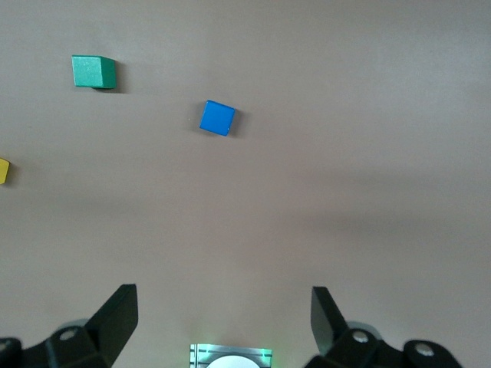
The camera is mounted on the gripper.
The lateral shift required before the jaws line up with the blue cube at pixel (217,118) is 0.037m to the left.
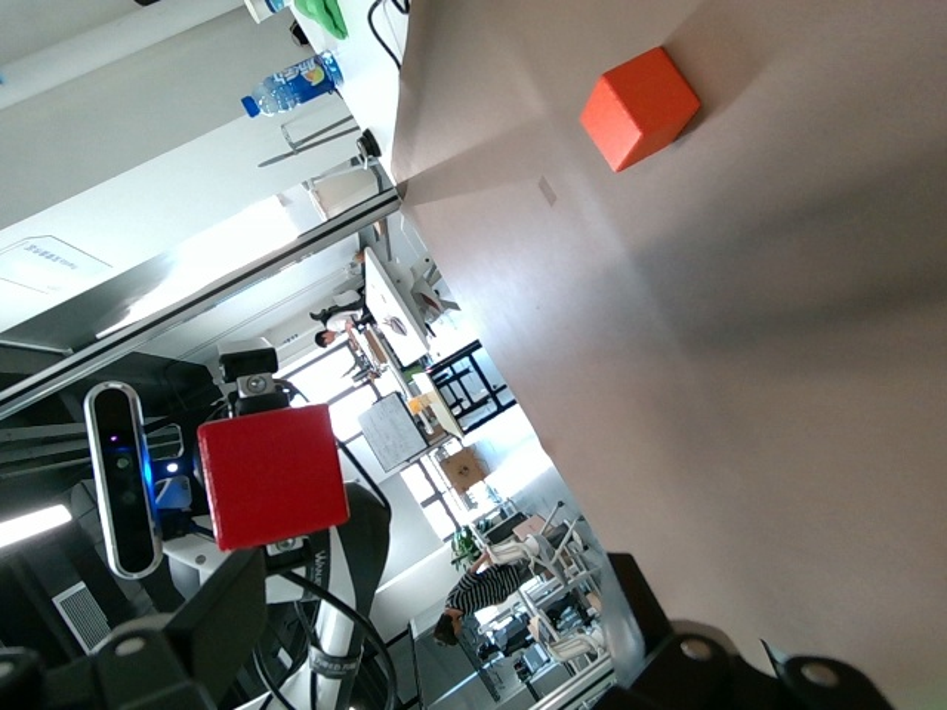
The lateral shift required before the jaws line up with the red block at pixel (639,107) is 0.115m to the right.
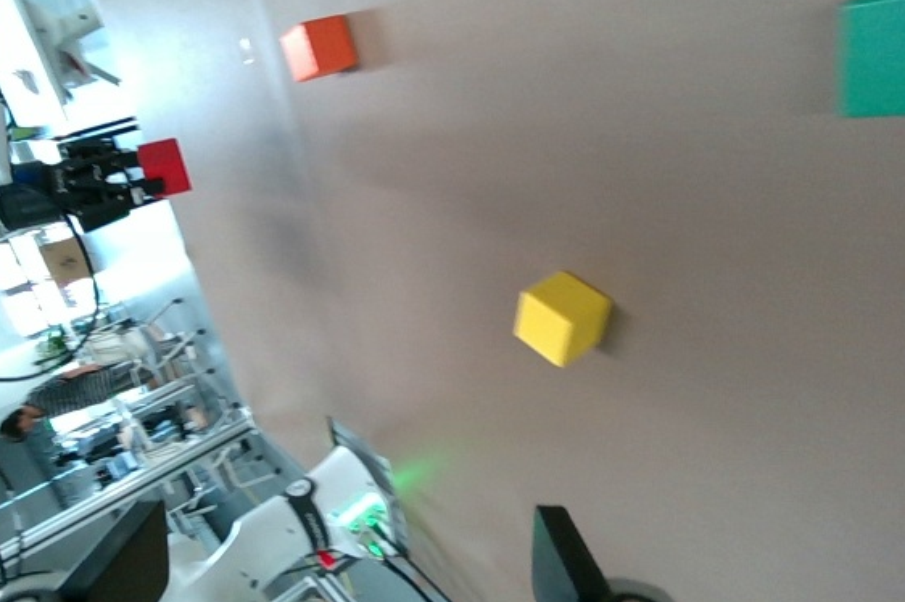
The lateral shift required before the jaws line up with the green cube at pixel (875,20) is 0.202m to the right.
